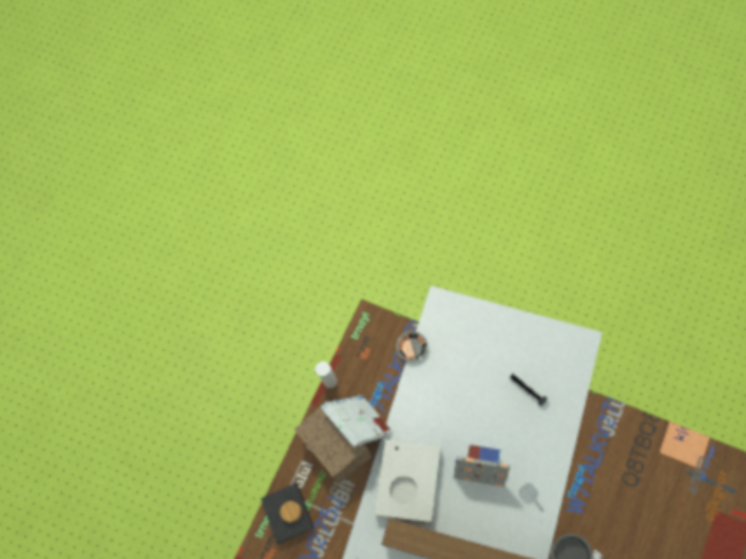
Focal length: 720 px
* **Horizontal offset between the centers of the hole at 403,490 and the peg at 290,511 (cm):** 18
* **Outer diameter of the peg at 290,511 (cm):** 3
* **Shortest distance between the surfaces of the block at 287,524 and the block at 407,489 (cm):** 10
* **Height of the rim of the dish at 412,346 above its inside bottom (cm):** 1
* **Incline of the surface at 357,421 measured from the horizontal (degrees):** 62
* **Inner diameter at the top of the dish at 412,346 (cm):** 5
